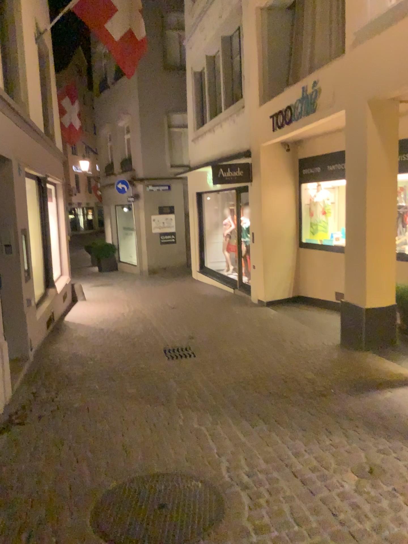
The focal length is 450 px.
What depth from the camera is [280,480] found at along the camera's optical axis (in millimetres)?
2672

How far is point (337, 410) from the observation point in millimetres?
3627

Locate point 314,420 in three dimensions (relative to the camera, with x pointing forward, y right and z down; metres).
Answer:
(3.46, 0.85, 1.18)

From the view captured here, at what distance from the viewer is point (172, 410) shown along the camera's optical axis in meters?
3.80

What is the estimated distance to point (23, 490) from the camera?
264 centimetres

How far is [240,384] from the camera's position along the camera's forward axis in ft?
14.3

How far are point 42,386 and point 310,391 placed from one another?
2548mm

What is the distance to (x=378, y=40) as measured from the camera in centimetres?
438

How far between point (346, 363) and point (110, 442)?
104 inches

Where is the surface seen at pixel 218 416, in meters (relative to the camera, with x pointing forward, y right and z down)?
(3.65, 0.13, 1.21)

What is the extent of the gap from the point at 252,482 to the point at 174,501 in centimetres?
48

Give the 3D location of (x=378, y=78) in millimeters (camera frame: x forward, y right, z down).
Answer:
(4488, 1737, -1859)

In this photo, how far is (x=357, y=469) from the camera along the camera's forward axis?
2.73 m

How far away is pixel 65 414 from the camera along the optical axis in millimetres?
3744

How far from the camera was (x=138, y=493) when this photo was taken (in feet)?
8.52
